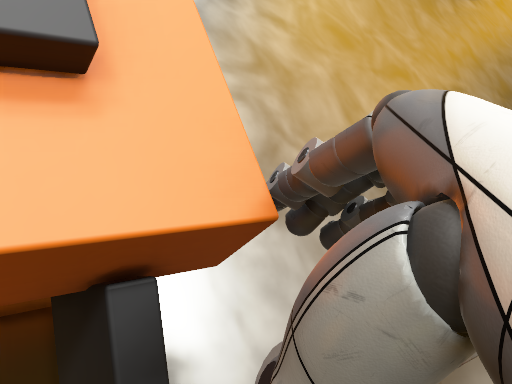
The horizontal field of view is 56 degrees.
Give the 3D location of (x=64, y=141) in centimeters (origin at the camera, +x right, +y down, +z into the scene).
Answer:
(-5.8, -1.5, 14.6)

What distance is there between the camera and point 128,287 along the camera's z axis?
16.7 cm

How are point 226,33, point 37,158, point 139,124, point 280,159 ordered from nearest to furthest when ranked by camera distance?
point 37,158, point 139,124, point 280,159, point 226,33

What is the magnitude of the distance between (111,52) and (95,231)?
72 mm

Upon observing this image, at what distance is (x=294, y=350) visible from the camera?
10.0 cm

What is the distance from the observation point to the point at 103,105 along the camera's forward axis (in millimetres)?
161

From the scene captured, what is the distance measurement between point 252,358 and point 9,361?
140 mm

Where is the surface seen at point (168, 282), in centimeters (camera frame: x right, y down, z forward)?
(-5.4, 5.6, 30.1)

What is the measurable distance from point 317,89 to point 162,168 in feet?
1.208

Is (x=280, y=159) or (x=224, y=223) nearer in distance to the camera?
(x=224, y=223)

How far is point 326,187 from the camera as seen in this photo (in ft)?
0.593

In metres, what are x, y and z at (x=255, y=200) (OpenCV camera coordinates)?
(0.000, 0.003, 0.178)

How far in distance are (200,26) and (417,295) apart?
0.165m

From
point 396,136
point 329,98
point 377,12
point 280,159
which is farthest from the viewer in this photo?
point 377,12

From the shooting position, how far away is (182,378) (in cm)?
27.6

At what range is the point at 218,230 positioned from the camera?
0.167 meters

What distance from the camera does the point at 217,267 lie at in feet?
1.071

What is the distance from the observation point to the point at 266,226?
0.184 meters

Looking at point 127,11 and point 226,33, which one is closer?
point 127,11

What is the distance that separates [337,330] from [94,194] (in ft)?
0.282

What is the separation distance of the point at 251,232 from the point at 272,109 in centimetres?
27.7

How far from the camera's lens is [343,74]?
54.8cm

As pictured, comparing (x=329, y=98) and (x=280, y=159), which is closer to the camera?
(x=280, y=159)
